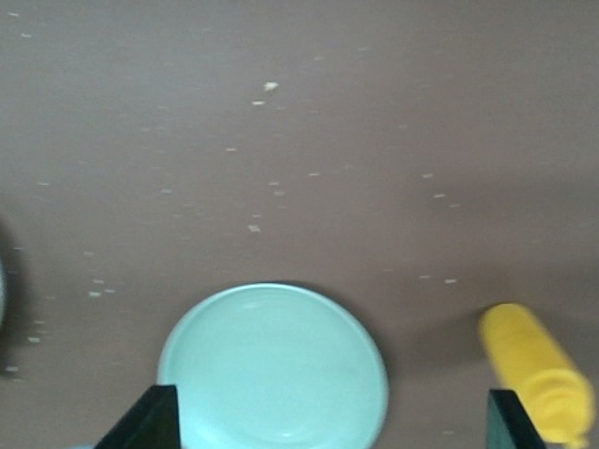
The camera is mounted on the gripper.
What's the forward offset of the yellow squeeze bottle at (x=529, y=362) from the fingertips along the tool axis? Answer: About 7.5 inches along the axis.
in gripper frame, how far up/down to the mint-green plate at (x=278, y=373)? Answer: For the arm to point straight at the mint-green plate at (x=278, y=373), its up/down shift in the gripper's frame is 5.1 inches down.
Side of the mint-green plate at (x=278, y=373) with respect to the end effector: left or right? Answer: I'm going with left.
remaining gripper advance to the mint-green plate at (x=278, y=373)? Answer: Estimated 12.2 inches.
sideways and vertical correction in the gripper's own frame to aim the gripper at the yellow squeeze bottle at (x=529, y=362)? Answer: Move 4.7 inches to the right and 2.7 inches down.
